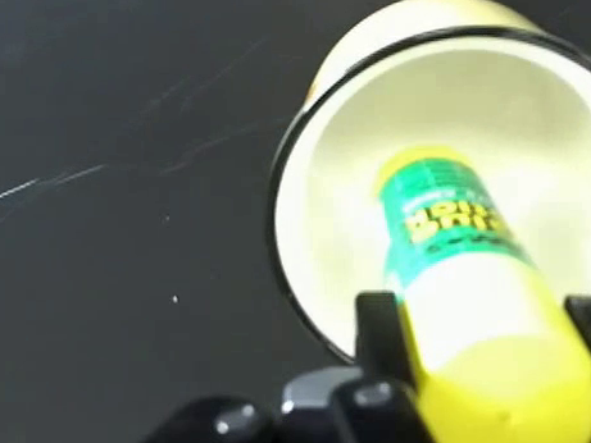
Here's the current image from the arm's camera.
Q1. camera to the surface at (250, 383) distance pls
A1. Approx. 35.3 cm.

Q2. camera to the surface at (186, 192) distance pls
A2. Approx. 32.5 cm.

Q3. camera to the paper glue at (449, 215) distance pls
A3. Approx. 18.7 cm.

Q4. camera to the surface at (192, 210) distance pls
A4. Approx. 32.7 cm.

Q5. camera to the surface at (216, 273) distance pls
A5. Approx. 33.6 cm.

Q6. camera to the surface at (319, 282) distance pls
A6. Approx. 23.6 cm.

